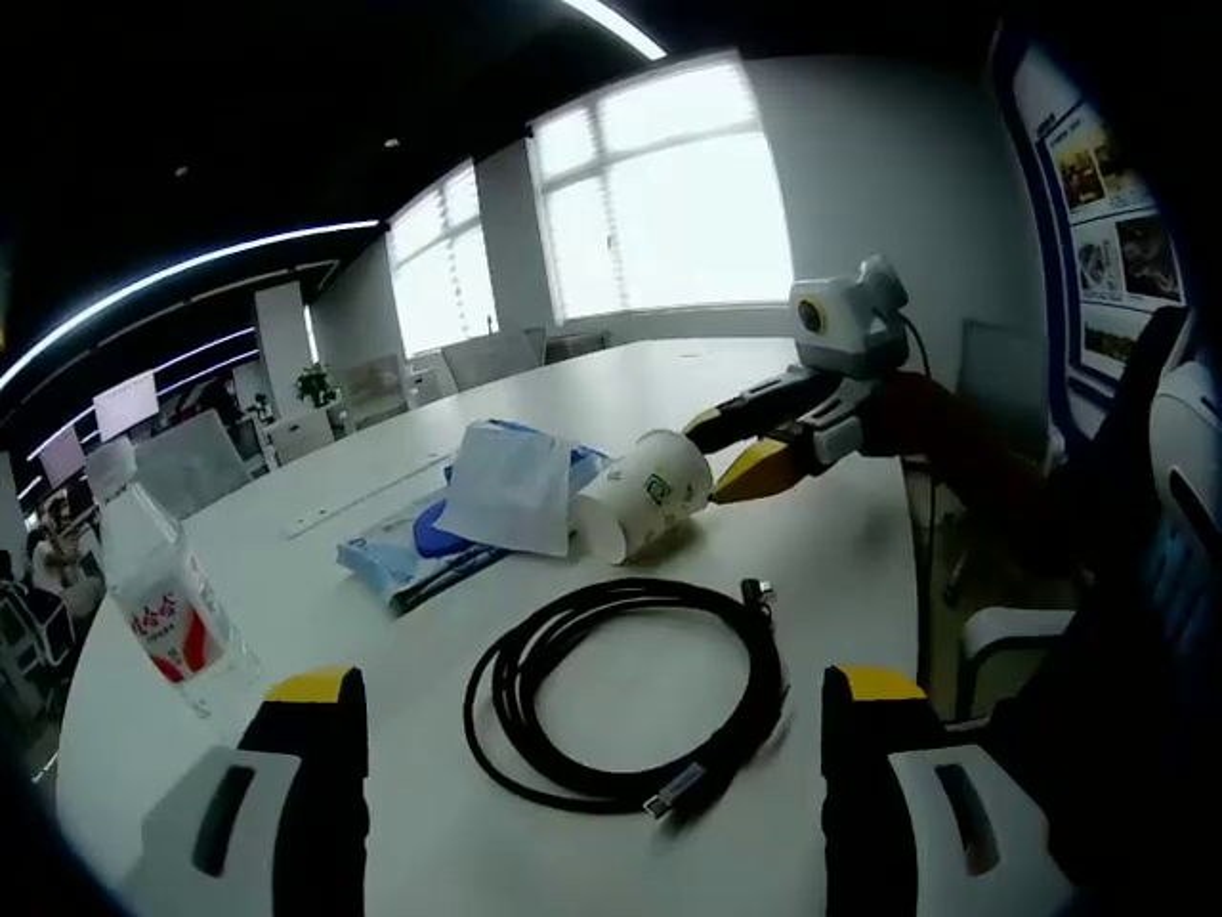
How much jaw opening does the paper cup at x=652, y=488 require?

54mm

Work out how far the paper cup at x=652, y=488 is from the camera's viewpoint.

251mm

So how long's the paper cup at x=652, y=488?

96mm

